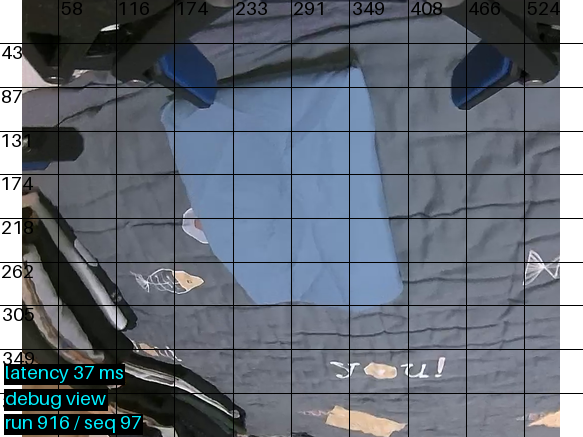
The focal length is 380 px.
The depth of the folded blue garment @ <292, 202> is 0.318m.
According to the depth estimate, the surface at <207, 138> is 0.312m from the camera.
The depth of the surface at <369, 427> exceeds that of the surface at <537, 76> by 0.813m.
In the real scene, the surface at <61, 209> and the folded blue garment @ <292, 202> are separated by 0.410m, point to point.
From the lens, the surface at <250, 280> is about 0.417m away.
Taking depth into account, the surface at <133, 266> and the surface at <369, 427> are 0.738m apart.
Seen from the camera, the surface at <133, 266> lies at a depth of 0.550m.
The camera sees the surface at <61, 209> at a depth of 0.511m.
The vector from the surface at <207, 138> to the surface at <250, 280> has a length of 0.173m.
